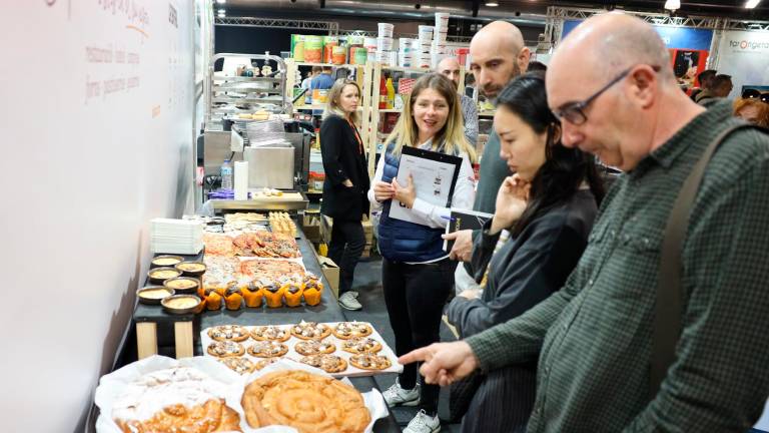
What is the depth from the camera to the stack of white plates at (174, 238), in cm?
280.1
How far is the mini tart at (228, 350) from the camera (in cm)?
219.7
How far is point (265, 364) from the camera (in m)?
2.08
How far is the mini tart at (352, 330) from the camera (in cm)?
247.3
